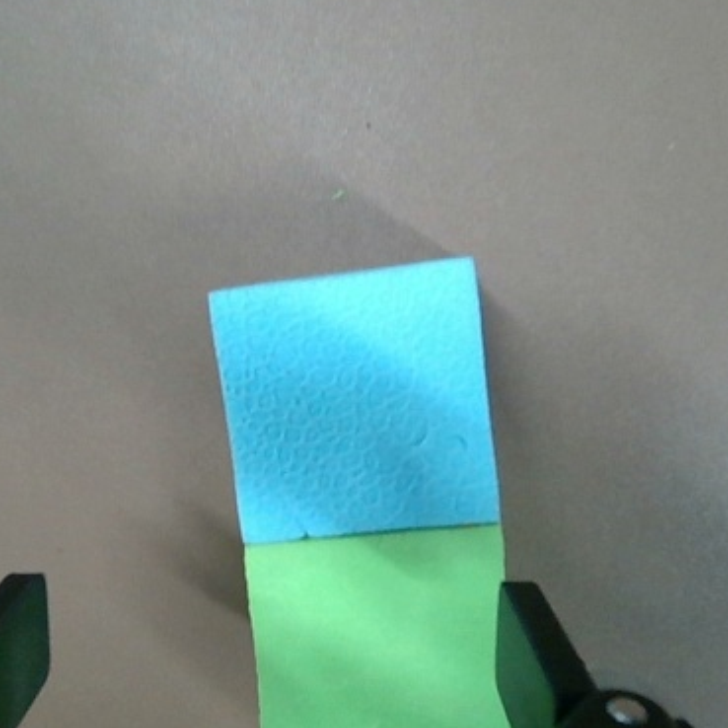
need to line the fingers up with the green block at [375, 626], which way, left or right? right
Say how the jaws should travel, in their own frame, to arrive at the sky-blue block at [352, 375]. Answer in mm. right by 17 millimeters, up by 51 millimeters, forward by 11 millimeters
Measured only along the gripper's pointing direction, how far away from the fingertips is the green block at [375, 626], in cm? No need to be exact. 1 centimeter
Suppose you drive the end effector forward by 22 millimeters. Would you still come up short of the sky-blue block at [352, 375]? no
